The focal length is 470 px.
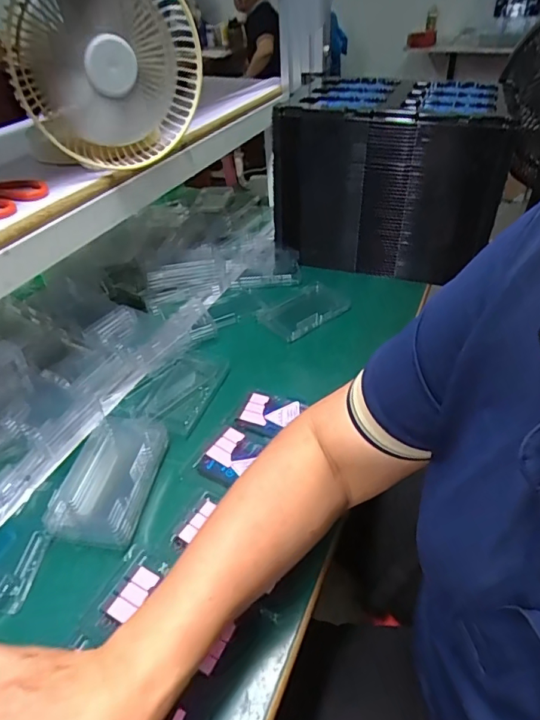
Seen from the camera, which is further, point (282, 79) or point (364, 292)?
point (282, 79)

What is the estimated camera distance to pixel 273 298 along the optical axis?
0.744 meters

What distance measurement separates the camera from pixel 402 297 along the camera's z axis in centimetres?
72.9

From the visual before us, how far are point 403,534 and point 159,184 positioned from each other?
1.778ft

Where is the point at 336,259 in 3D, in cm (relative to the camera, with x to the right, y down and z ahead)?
(11.5, -17.5, 82.4)

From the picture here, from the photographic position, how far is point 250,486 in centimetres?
35.8

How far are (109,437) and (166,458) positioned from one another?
0.066 m

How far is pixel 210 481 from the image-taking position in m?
0.480

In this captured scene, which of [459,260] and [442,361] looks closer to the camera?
[442,361]

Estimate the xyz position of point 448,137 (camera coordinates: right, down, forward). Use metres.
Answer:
(0.236, -0.294, 0.627)

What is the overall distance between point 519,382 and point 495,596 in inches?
4.42

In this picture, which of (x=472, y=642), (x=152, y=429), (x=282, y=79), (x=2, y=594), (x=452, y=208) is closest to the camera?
(x=472, y=642)

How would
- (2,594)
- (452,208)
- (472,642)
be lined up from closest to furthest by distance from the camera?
(472,642) < (2,594) < (452,208)

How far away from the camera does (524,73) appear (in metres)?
0.819

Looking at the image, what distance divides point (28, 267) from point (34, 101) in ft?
0.620

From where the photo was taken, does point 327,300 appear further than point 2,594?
Yes

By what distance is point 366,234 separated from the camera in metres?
0.746

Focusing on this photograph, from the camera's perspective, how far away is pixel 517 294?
0.243m

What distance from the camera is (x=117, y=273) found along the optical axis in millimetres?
793

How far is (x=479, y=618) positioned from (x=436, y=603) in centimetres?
4.2

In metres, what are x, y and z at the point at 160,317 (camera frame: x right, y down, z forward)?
(-0.159, -0.062, 0.689)

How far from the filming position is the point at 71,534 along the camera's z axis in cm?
43.6

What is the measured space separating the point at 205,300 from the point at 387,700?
1.828ft
